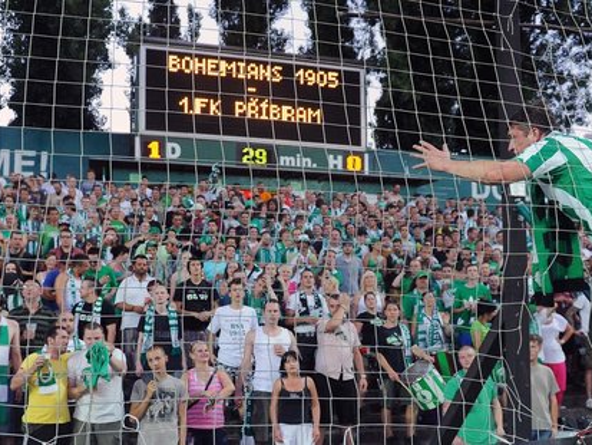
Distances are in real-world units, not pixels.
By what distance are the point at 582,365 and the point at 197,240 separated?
385cm

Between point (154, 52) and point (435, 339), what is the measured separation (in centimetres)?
366

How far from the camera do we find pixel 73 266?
28.5 feet

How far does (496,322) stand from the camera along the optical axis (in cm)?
541

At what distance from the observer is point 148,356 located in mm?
7483

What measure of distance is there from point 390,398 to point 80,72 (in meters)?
5.74

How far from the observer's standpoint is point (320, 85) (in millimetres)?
9828

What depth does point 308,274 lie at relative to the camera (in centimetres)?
855

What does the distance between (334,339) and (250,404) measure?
2.67 feet

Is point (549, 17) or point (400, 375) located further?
point (549, 17)

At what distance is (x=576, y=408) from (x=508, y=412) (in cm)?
321

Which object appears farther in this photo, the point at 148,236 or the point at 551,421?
the point at 148,236

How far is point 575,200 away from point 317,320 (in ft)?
12.3

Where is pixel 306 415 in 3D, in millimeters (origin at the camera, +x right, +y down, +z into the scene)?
(74, 1432, 7656)

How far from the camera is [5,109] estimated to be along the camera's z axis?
10.3 m

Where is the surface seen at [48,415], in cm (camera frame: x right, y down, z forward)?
(-168, 131, 698)

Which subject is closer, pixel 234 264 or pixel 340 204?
pixel 234 264

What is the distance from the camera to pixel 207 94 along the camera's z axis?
9.65m

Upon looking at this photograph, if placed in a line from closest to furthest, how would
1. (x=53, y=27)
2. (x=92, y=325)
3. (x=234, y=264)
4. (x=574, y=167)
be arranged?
1. (x=574, y=167)
2. (x=92, y=325)
3. (x=234, y=264)
4. (x=53, y=27)

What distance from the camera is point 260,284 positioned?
8.55 metres

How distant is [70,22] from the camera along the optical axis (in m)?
10.2

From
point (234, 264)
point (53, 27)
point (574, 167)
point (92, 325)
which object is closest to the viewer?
point (574, 167)

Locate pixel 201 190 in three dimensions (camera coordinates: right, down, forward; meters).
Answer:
(-1.02, -0.35, 11.10)
